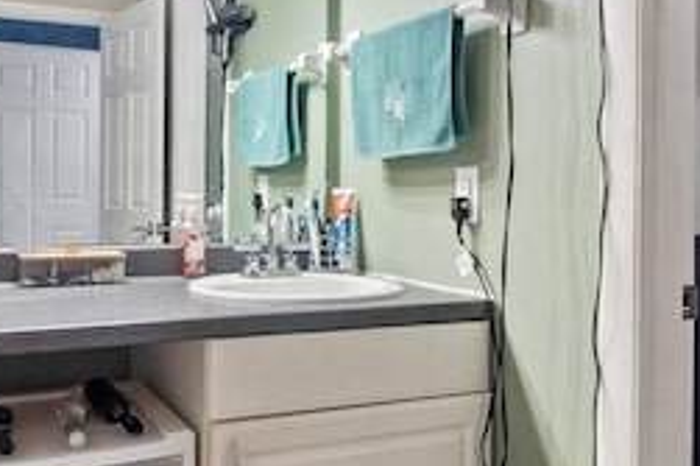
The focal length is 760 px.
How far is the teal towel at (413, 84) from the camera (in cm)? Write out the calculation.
Opposite edges: (411, 18), (409, 158)
True size ≈ 32.9 cm
Apparent size = √((411 - 409)² + (158 - 18)²) = 140 px
Depth = focal length × true size / apparent size = 760 × 32.9 / 140 = 178.6 cm
